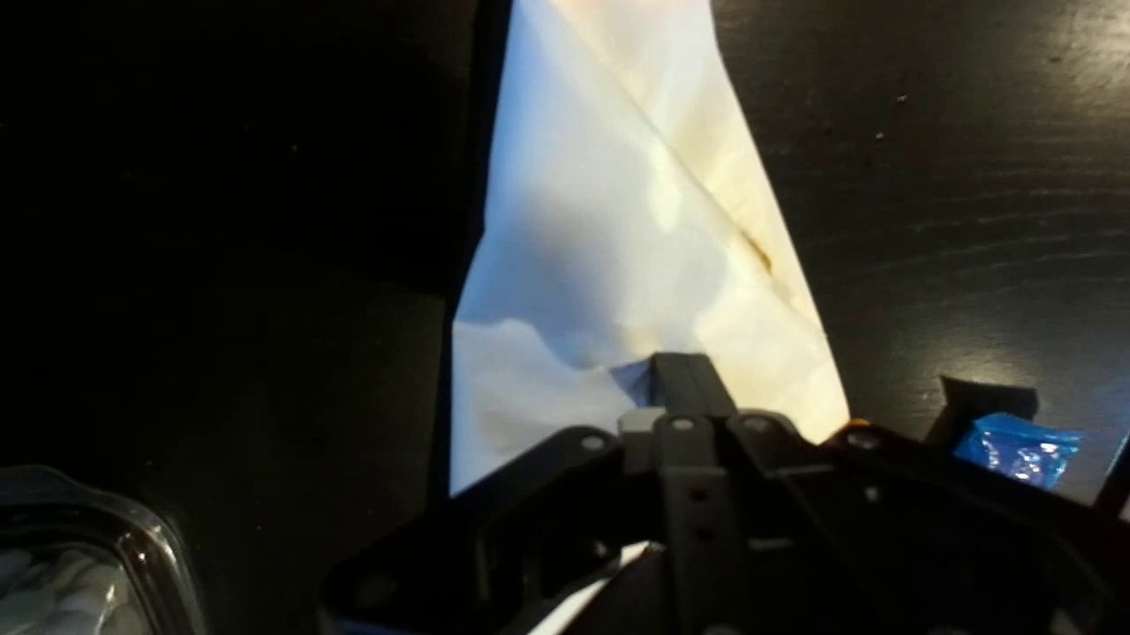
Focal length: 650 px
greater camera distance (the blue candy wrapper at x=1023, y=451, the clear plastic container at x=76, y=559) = The blue candy wrapper.
